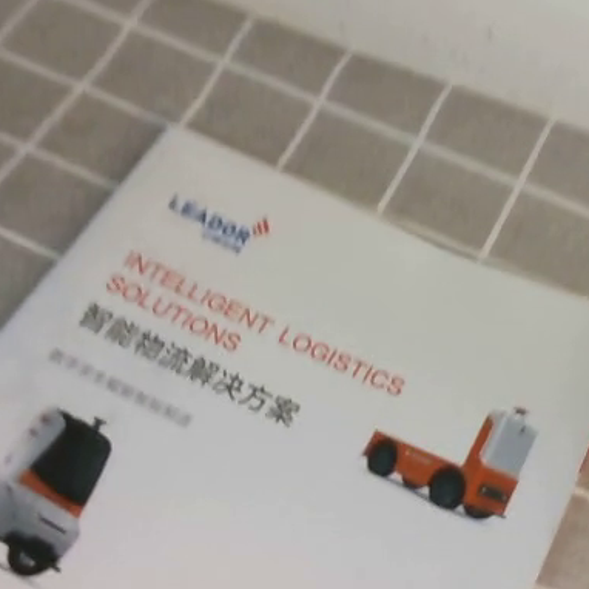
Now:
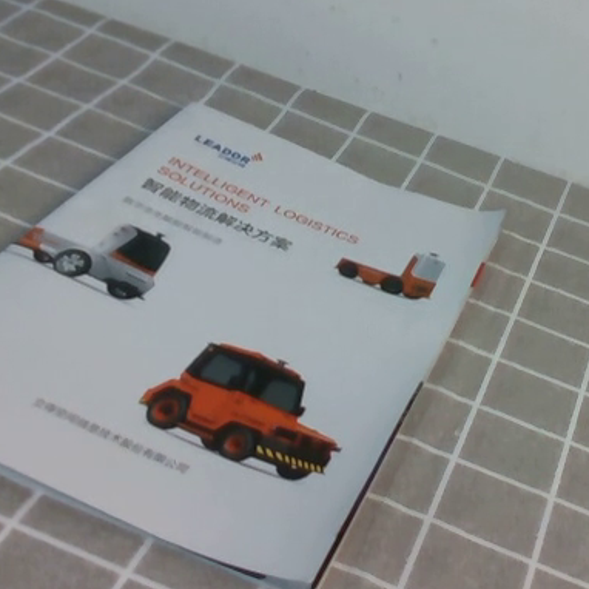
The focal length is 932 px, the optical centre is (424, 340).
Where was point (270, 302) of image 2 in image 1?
[254, 546]
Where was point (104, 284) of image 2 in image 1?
[3, 547]
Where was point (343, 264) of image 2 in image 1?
[375, 445]
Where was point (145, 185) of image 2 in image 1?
[85, 320]
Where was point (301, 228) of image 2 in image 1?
[317, 372]
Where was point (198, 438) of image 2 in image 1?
out of view
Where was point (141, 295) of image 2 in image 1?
[56, 561]
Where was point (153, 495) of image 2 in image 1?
out of view
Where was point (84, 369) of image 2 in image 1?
out of view
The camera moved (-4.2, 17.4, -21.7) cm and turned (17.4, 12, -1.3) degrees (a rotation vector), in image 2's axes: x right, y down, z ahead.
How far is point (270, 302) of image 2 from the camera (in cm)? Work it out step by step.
Match in image 1: (254, 546)
Lens distortion: small
Corrected for the turn = (254, 546) rotated by (-17.4, -12, 1.3) degrees = (-8, 897)
Disparity in y = 897 - 302 = 595 px
Pixels from centre = 897 - 340 = 557 px
Depth = (focal length * move down - pixels from centre * move ahead) / disparity = (932 * 17.4 - 557 * (-21.7)) / 595 = (16216.8 - (-12086.9)) / 595 = 28303.7 / 595 = 47.6 cm
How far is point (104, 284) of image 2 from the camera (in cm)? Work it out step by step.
Match in image 1: (3, 547)
Lens distortion: small
Corrected for the turn = (3, 547) rotated by (-17.4, -12, 1.3) degrees = (-355, 920)
Disparity in y = 920 - 284 = 636 px
Pixels from centre = 920 - 340 = 580 px
Depth = (focal length * move down - pixels from centre * move ahead) / disparity = (932 * 17.4 - 580 * (-21.7)) / 636 = (16216.8 - (-12586)) / 636 = 28802.8 / 636 = 45.3 cm
